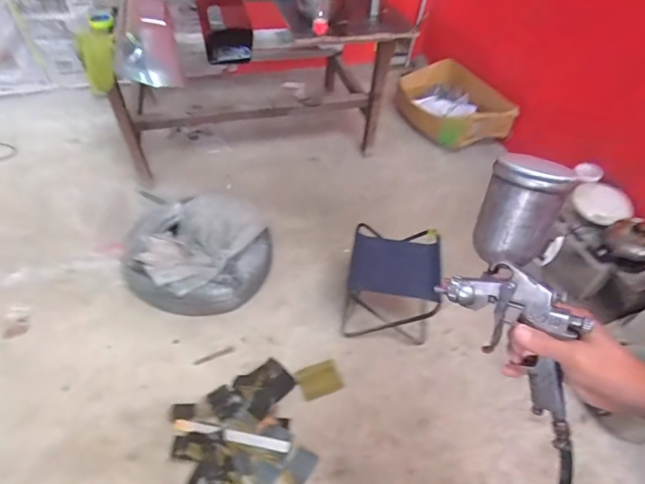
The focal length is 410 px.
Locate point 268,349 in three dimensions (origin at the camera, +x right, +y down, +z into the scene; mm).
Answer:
(-193, 385, 1461)

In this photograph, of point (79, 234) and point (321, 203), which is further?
point (321, 203)

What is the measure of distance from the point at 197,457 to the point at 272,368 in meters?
0.35

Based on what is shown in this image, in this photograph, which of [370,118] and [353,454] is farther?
[370,118]

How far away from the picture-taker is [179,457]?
1.22 meters

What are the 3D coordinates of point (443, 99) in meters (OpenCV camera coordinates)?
(0.767, -0.901, 2.597)

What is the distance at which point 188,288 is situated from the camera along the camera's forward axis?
1.41 m

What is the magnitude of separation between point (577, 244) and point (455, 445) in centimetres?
92.5

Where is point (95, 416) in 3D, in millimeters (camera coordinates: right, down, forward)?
(-701, 537, 1265)

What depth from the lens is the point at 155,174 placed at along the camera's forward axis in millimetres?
1996

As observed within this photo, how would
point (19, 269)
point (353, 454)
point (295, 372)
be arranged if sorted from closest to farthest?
point (353, 454) < point (295, 372) < point (19, 269)

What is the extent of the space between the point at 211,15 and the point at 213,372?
1695mm

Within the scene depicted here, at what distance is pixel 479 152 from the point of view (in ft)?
8.19

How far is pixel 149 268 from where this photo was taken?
1435 mm

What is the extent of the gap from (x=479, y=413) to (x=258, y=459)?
729 mm

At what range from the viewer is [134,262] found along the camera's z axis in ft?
4.88

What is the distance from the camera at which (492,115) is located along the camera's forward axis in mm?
2333

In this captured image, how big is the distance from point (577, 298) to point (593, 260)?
164 mm

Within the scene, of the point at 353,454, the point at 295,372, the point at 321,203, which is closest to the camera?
the point at 353,454

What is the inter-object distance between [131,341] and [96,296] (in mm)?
275

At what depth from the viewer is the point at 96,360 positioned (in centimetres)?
140.8

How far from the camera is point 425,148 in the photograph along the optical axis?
2.54m
